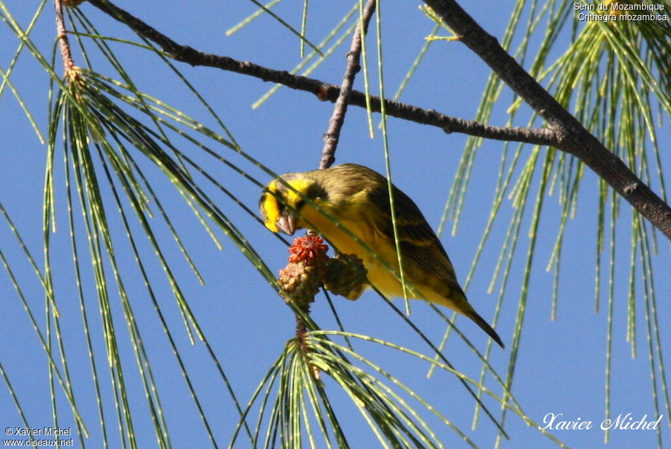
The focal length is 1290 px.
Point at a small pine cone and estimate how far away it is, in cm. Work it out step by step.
Pixel: (346, 276)
Endpoints: (339, 254), (353, 300)
Apparent size = √((353 − 339)² + (300 − 254)²) = 48 px
Real size ≈ 1.6 cm
Depth = focal length × real size ÷ apparent size = 1290 × 1.6 ÷ 48 = 43.0 cm
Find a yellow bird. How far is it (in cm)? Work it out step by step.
Pixel: (371, 230)
Endpoints: (283, 175), (502, 344)
Apparent size = √((502 − 283)² + (344 − 175)²) = 277 px
Real size ≈ 11.9 cm
Depth = focal length × real size ÷ apparent size = 1290 × 11.9 ÷ 277 = 55.4 cm
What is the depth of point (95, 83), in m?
0.368
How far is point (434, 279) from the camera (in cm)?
57.0
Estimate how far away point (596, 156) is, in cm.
45.6
